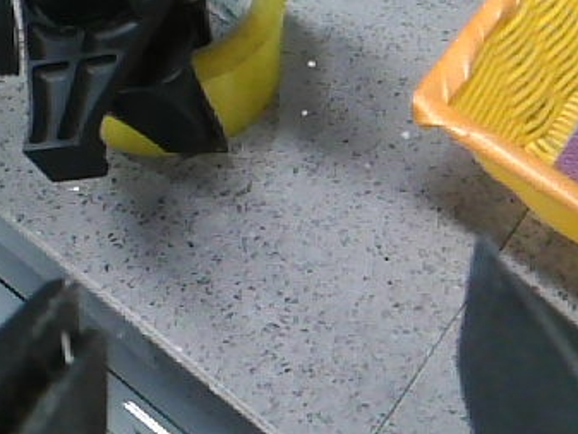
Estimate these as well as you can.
Q1. How far must the arm move sideways so the gripper is aligned with the yellow tape roll at column 237, row 67? Report lengths in millimetres. A rough figure will do. Write numbers in words.
A1. Fourteen millimetres left.

Q2. What distance separates the yellow tape roll at column 237, row 67 from the camera? Report lengths in millimetres. A rough figure will do. Write numbers in words.
A2. Three hundred fifty-three millimetres.

